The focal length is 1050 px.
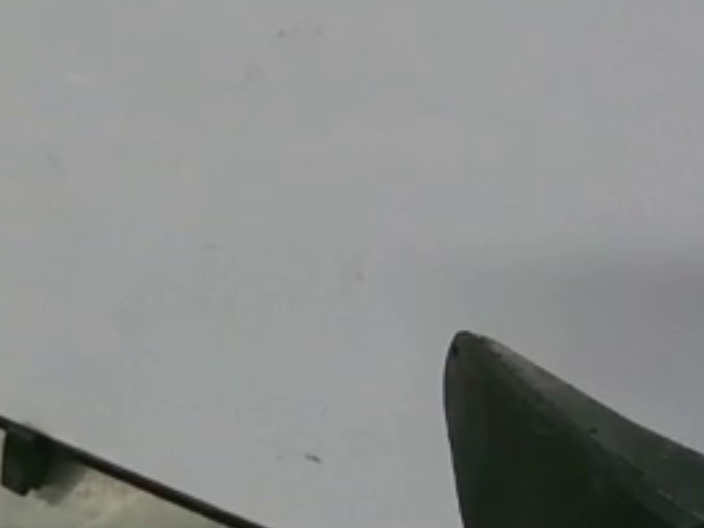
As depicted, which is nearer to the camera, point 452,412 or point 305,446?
point 452,412

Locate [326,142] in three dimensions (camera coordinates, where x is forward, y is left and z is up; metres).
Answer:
(0.350, 0.009, 0.040)

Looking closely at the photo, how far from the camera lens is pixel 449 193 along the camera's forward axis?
1.151ft

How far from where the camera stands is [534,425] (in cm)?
11.9

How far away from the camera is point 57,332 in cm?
39.7

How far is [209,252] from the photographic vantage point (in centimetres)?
36.6

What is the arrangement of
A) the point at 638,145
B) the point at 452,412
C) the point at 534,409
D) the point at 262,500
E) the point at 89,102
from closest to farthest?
the point at 534,409 < the point at 452,412 < the point at 638,145 < the point at 89,102 < the point at 262,500

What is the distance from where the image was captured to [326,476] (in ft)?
1.26

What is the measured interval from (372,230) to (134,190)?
0.09 metres

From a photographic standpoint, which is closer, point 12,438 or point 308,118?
point 308,118

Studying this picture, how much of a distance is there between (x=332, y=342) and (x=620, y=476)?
0.27m

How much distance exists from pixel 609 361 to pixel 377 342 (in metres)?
0.07

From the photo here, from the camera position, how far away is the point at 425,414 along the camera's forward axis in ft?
1.23

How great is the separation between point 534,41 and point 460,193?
0.05 metres

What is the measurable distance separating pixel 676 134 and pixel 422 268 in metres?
0.09

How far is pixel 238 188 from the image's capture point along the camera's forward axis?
1.173ft

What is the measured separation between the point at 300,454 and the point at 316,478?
0.035 ft

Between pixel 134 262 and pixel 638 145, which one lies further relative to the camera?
pixel 134 262

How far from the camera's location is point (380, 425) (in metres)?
0.38

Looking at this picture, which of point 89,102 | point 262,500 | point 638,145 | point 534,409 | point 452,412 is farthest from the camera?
point 262,500

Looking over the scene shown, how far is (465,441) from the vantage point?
0.15m

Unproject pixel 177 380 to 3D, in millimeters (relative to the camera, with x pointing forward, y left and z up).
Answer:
(384, 65, -43)

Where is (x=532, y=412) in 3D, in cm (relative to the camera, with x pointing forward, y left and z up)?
(12.0, -1.9, -1.6)
